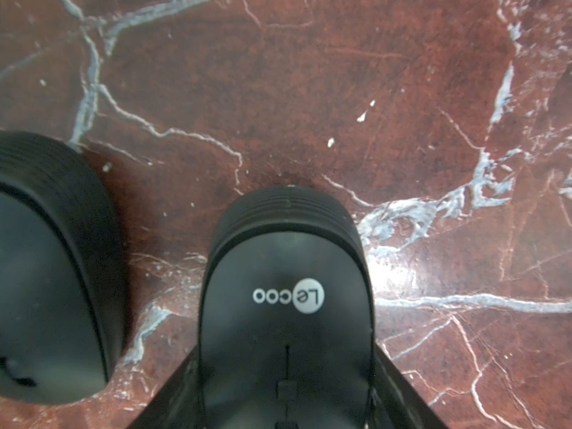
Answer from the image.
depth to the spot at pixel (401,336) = 11.0 centimetres.
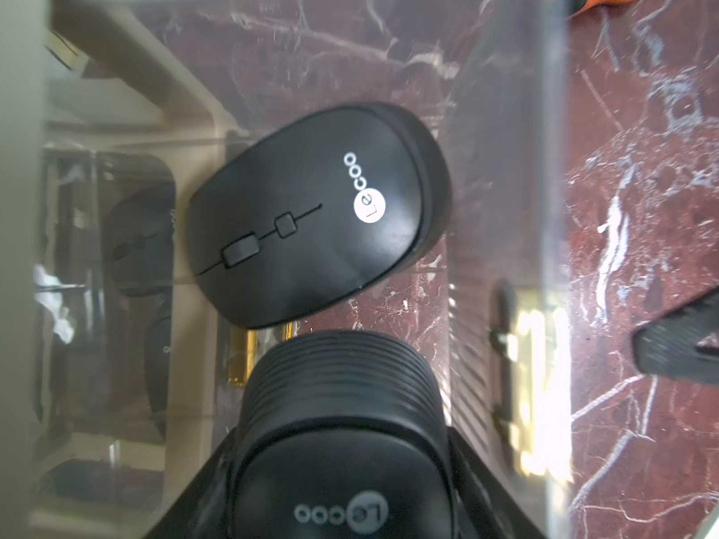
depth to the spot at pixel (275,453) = 6.7 centimetres.
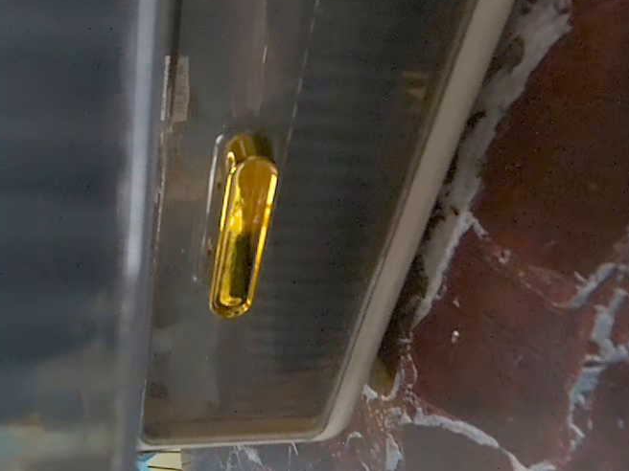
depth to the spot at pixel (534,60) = 16.8 centimetres.
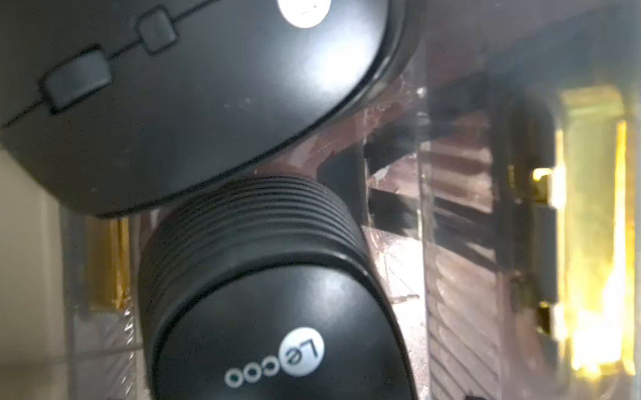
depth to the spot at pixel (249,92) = 7.9 centimetres.
